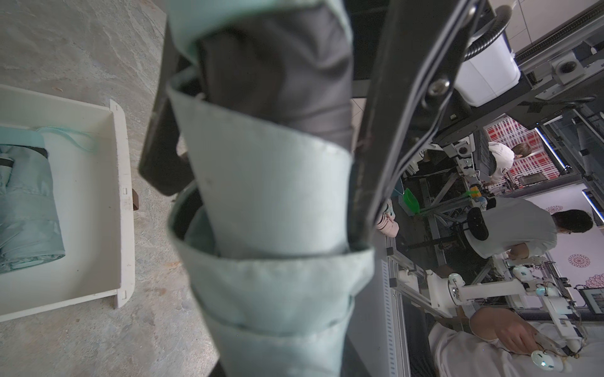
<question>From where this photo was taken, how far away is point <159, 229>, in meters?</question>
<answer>Its depth is about 0.356 m.</answer>
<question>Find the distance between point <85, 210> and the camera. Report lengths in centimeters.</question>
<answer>It's roughly 30.3 cm from the lens.</answer>
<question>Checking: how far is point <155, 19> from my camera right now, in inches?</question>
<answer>Somewhere near 19.3 in.</answer>
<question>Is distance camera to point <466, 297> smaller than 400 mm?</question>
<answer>no</answer>
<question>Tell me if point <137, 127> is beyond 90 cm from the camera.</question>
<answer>no</answer>
